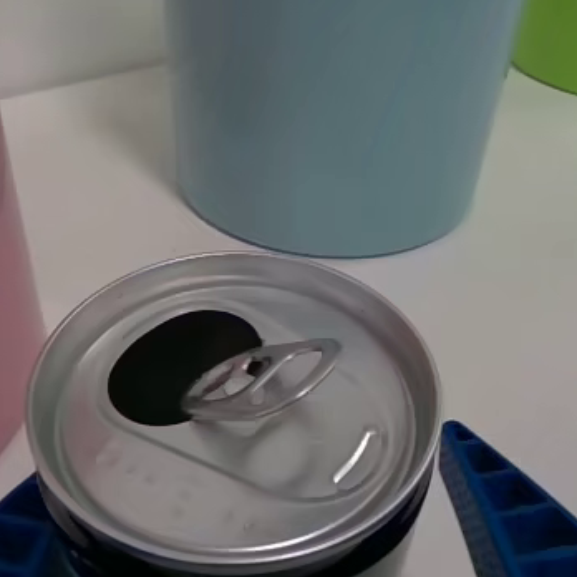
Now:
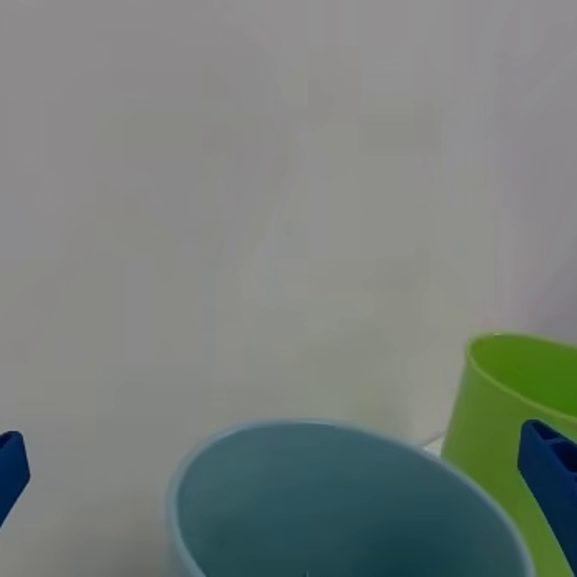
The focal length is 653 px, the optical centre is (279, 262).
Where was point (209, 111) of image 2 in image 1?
out of view
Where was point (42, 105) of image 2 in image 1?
out of view
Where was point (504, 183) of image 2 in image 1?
out of view
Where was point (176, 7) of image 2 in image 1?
out of view
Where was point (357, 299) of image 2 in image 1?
out of view
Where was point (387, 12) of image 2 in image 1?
out of view
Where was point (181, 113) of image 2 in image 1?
out of view
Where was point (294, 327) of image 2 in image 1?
out of view
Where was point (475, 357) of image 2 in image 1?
out of view
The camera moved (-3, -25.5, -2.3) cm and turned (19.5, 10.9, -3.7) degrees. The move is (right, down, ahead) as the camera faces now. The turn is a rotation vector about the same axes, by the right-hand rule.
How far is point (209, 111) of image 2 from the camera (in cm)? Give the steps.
Match in image 1: out of view, so can't triangulate
Estimated depth ≈ 40.2 cm
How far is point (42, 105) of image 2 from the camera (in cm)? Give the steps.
Match in image 1: out of view, so can't triangulate
Estimated depth ≈ 33.1 cm
